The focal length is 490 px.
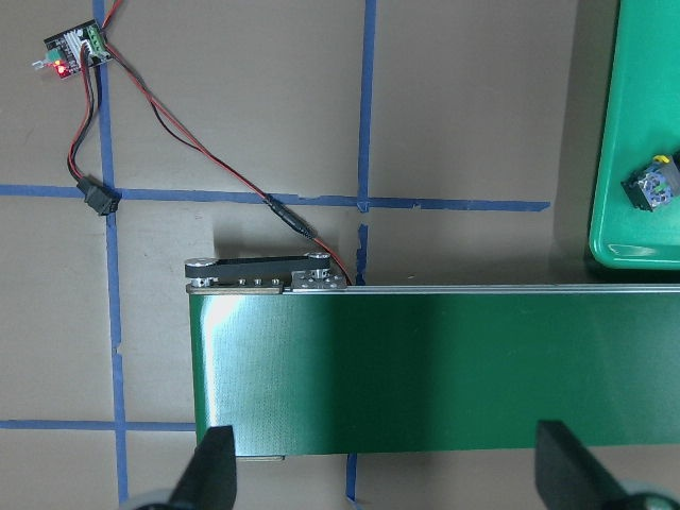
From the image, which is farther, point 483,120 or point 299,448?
point 483,120

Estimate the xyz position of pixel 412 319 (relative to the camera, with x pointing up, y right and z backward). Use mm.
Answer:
(-53, 60, -423)

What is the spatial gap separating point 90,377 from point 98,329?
0.170 feet

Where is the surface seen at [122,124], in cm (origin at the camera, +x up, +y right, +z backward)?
(12.1, -20.2, -45.2)

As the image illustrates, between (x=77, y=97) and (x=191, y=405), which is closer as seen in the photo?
(x=77, y=97)

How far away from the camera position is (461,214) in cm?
48.2

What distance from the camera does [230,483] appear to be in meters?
0.138

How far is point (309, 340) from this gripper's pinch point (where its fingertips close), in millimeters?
265

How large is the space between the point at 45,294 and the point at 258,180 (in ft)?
0.776

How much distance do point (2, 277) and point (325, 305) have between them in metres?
0.319

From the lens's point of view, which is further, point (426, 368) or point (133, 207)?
point (133, 207)

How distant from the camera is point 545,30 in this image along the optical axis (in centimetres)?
45.4

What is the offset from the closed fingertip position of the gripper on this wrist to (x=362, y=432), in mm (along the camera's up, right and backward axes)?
(-99, 5, -277)

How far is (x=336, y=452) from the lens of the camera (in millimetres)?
439

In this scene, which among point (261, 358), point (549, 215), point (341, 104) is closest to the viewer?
point (261, 358)

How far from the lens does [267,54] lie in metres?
0.446

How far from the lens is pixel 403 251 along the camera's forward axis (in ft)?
1.596

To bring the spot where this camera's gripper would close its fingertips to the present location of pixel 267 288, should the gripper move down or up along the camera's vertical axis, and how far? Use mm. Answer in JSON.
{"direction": "up", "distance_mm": 31}

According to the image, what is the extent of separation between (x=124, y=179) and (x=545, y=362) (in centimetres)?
41.9

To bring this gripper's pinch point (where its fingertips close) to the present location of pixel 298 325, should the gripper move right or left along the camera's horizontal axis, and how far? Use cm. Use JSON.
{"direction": "left", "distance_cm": 5.1}

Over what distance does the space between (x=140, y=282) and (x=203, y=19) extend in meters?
0.250

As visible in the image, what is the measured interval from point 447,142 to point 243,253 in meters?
0.223

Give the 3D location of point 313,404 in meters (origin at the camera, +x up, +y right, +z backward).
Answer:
(-0.129, -0.025, -0.431)

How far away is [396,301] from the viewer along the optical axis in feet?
1.377

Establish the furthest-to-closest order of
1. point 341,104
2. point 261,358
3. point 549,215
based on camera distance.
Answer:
point 549,215
point 341,104
point 261,358

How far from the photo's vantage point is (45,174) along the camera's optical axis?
1.499 feet

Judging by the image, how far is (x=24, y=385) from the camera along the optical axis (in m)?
0.494
